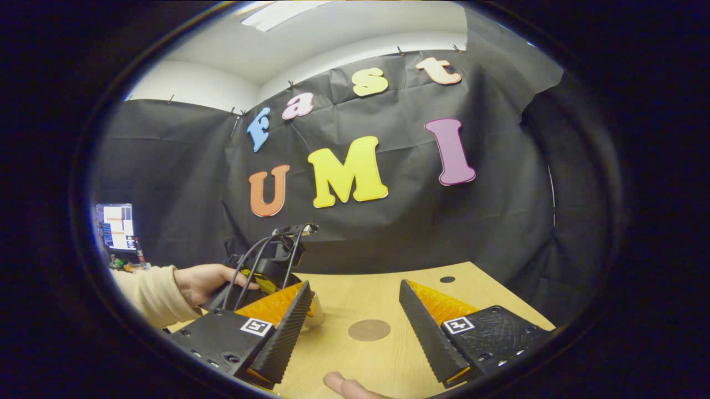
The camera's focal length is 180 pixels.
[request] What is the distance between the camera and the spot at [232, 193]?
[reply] 1.019 m
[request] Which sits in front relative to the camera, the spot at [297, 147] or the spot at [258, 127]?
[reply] The spot at [297, 147]
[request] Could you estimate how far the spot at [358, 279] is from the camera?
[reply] 0.627 m
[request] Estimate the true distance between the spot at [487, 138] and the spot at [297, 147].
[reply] 0.912 m
